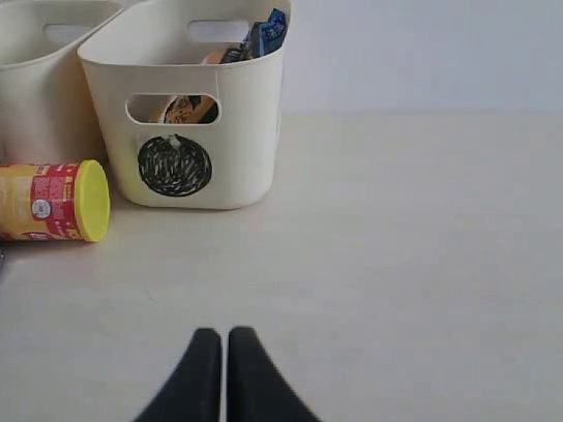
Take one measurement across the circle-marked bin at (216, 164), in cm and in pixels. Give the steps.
Real span ≈ 16.2 cm
Opposite edges: (94, 104), (279, 104)
Apparent span = 279 − 94 = 185 px
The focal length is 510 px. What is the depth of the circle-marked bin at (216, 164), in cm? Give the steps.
Distance from the camera = focal length × real span / apparent span = 510 × 16.2 / 185 = 44.7 cm
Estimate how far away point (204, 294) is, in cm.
39.4
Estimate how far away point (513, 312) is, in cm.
36.0
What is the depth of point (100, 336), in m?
0.363
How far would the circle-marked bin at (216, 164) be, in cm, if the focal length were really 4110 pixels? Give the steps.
Distance from the camera = focal length × real span / apparent span = 4110 × 16.2 / 185 = 359.9 cm
